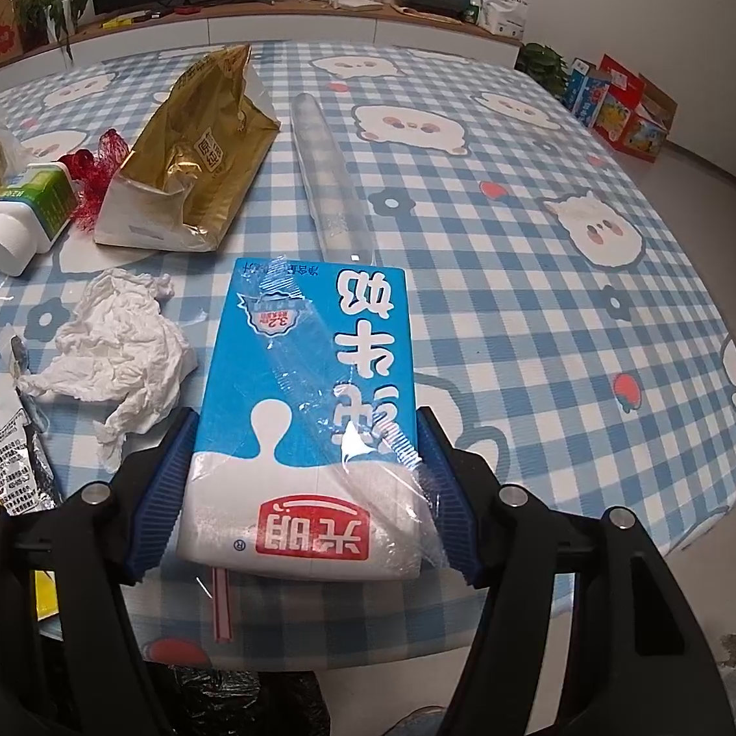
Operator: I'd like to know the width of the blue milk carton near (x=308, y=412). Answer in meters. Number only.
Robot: 0.064
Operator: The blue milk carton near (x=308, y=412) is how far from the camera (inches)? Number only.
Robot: 4.4
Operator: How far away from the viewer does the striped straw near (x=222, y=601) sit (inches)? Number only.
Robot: 3.4
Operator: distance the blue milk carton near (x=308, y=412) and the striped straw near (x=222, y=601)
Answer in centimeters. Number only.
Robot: 6.0
